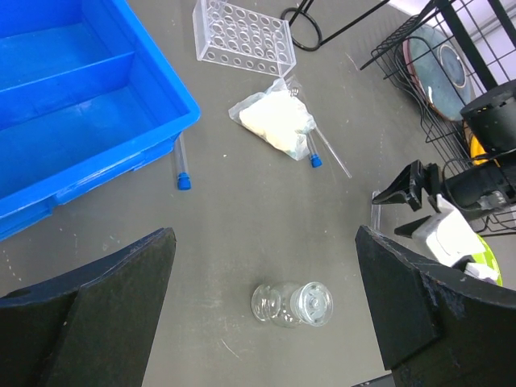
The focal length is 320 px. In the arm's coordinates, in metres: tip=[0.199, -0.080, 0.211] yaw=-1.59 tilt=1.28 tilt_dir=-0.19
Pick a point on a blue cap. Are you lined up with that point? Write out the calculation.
Blue cap: pixel (183, 177)
Spot straight below the gripper: (168, 274)
Error right in the image ~ 0.003 m
Error up in the image ~ 0.101 m
Image right, in the arm's axes = (cos(yaw), sin(yaw)) = (cos(-1.59), sin(-1.59)) = (-0.019, -1.000)
Image up, in the arm's axes = (-sin(yaw), cos(yaw)) = (1.000, -0.019)
Move = error right * image right + error up * image up = 0.003 * (-0.019, -1.000) + 0.101 * (1.000, -0.019) = (0.101, -0.005) m
New position = tip + move = (0.199, -0.080) + (0.101, -0.005) = (0.300, -0.085) m
Distance to move = sqrt(0.101**2 + (-0.005)**2) = 0.101 m
Lined up (within 0.02 m)? 0.101 >= 0.02, so no
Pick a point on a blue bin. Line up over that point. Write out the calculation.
Blue bin: pixel (95, 105)
Spot straight below the gripper: (168, 274)
Error right in the image ~ -0.094 m
Error up in the image ~ 0.163 m
Image right, in the arm's axes = (cos(yaw), sin(yaw)) = (cos(-1.59), sin(-1.59)) = (-0.019, -1.000)
Image up, in the arm's axes = (-sin(yaw), cos(yaw)) = (1.000, -0.019)
Move = error right * image right + error up * image up = -0.094 * (-0.019, -1.000) + 0.163 * (1.000, -0.019) = (0.165, 0.091) m
New position = tip + move = (0.199, -0.080) + (0.165, 0.091) = (0.364, 0.011) m
Distance to move = sqrt(0.165**2 + 0.091**2) = 0.188 m
Lined up before the move (within 0.02 m)? 0.188 >= 0.02, so no
